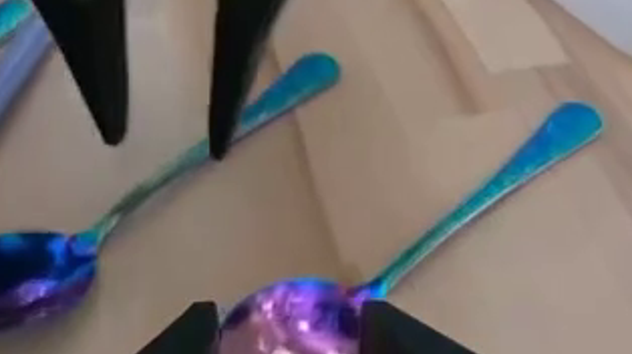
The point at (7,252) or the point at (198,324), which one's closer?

point at (198,324)

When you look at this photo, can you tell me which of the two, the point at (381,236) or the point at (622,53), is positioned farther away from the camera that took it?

point at (622,53)

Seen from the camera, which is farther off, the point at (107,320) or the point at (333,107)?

point at (333,107)

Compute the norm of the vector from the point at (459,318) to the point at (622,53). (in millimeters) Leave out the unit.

177

